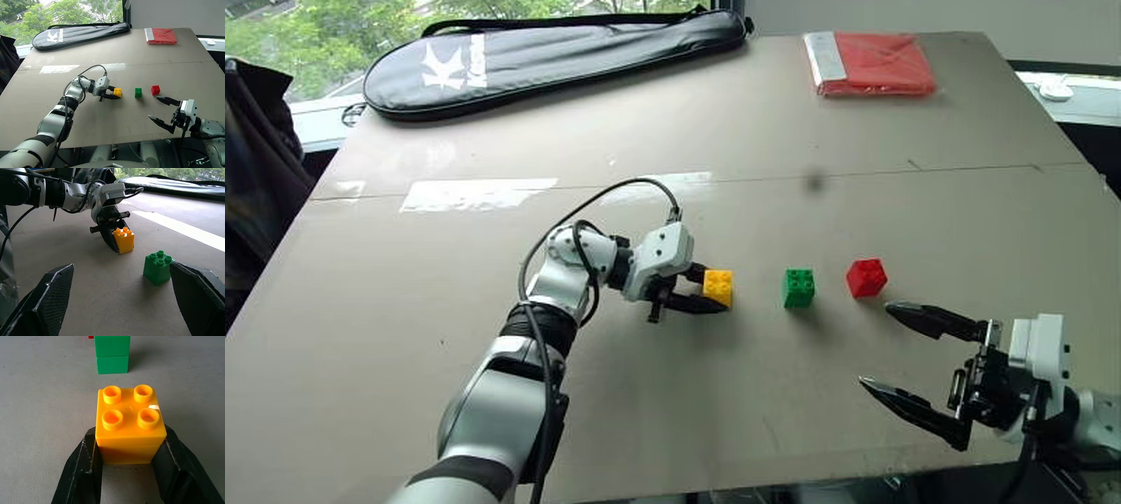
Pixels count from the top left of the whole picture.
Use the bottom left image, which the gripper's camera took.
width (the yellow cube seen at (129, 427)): 3 cm.
